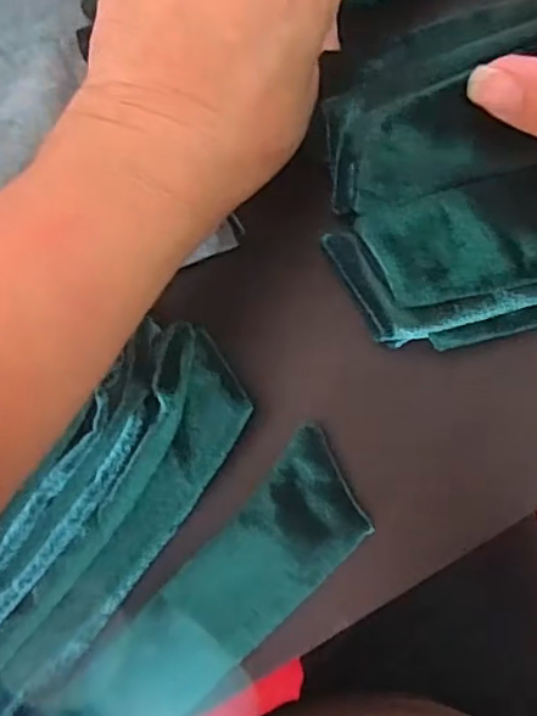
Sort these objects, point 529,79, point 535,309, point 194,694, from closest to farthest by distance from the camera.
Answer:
point 529,79
point 535,309
point 194,694

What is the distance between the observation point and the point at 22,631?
0.908ft

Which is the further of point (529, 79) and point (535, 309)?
point (535, 309)

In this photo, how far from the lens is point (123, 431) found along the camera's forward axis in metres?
0.26

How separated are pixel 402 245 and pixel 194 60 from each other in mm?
93

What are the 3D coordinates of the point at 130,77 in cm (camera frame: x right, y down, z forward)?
(-4.1, -8.6, 21.9)

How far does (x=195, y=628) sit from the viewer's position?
0.27 m

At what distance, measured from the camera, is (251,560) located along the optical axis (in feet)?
0.87

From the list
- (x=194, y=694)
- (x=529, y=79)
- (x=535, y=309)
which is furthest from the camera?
(x=194, y=694)

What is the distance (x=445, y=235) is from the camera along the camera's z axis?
245mm

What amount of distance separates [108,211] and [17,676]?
0.629 ft

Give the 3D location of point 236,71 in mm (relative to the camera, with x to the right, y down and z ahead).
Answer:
(-8, -88, 216)

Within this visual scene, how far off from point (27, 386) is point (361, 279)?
4.75 inches

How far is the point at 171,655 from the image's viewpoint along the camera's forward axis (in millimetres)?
275

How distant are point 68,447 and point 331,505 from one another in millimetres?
100

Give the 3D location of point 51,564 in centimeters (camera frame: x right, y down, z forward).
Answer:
(-8.0, 7.8, 27.0)

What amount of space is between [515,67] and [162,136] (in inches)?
4.35

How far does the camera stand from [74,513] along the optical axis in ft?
0.87

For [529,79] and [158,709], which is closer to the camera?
[529,79]

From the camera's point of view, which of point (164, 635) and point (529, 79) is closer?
point (529, 79)

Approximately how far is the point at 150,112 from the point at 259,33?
42 millimetres

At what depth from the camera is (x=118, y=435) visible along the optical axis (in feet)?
0.85

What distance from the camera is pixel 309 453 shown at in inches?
10.54
